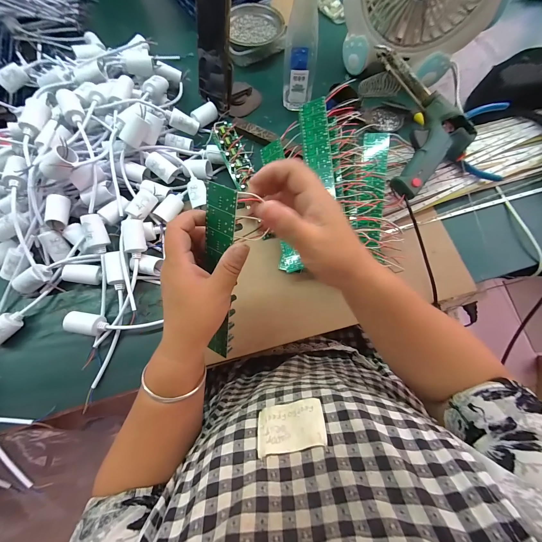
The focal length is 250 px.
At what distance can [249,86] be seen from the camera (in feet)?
1.61

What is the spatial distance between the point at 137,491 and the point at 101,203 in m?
0.36

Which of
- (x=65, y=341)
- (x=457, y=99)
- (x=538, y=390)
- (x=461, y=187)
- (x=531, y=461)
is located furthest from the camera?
(x=538, y=390)

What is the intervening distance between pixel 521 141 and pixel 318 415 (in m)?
0.54

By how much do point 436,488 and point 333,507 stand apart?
6.8 cm

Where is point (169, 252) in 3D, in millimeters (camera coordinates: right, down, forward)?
(-88, -16, 218)

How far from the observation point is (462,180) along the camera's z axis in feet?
1.31

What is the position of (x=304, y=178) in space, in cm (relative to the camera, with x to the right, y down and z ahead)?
(2.7, -7.4, 20.3)

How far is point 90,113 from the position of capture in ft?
1.23

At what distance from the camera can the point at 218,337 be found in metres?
0.31

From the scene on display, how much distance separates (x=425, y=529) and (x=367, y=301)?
6.21 inches

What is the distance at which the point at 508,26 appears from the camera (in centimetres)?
54.4

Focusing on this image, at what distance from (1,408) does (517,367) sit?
1.50m

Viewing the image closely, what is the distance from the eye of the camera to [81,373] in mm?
343

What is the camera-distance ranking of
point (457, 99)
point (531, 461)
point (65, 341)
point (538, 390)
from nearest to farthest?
point (531, 461), point (65, 341), point (457, 99), point (538, 390)

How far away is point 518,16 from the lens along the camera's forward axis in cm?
55.8

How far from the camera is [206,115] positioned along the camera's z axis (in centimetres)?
45.5

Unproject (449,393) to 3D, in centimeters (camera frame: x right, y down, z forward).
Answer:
(18.1, 12.5, 25.8)

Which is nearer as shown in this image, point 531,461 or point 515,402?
point 531,461

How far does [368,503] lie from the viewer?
16.4cm

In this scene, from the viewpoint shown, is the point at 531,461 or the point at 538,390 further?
the point at 538,390

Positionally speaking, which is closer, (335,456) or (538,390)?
(335,456)

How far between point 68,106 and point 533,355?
1508 mm
